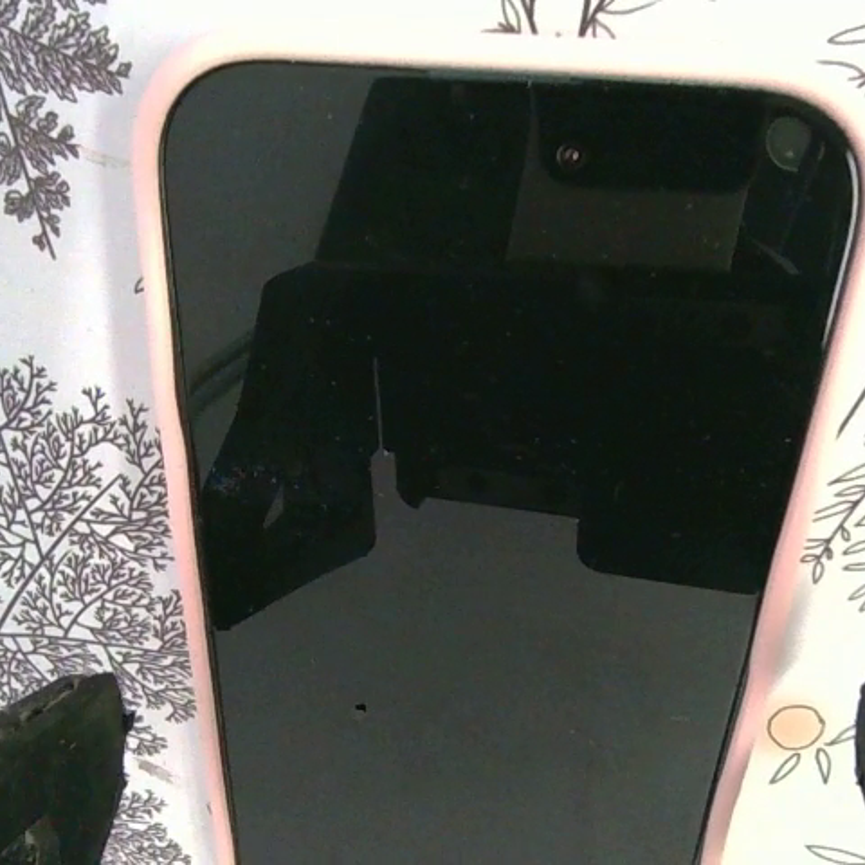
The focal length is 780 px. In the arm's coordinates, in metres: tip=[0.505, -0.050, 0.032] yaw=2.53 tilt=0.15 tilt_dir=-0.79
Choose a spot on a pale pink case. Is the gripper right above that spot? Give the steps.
Pale pink case: pixel (498, 361)
Where the gripper would land: (503, 630)
Offset right in the picture ~ 0.000 m
Offset up in the picture ~ 0.040 m
Picture right, in the arm's axes = (cos(yaw), sin(yaw)) = (cos(2.53), sin(2.53)) = (-0.819, 0.574)
Picture up, in the arm's axes = (-sin(yaw), cos(yaw)) = (-0.574, -0.819)
Move = offset right * picture right + offset up * picture up = 0.000 * (-0.819, 0.574) + 0.040 * (-0.574, -0.819) = (-0.023, -0.033) m
New position = tip + move = (0.505, -0.050) + (-0.023, -0.033) = (0.482, -0.083) m
Distance to move = sqrt((-0.023)**2 + (-0.033)**2) = 0.040 m
Lined up (within 0.02 m)? 0.040 >= 0.02, so no
